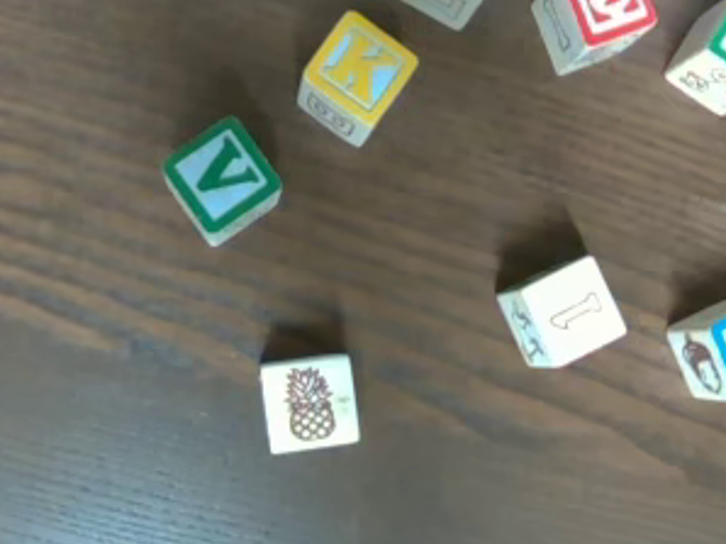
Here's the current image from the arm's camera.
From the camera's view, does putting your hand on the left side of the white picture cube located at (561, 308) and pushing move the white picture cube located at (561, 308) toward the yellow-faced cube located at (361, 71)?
no

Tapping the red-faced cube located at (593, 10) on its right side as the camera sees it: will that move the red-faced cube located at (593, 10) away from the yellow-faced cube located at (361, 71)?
no

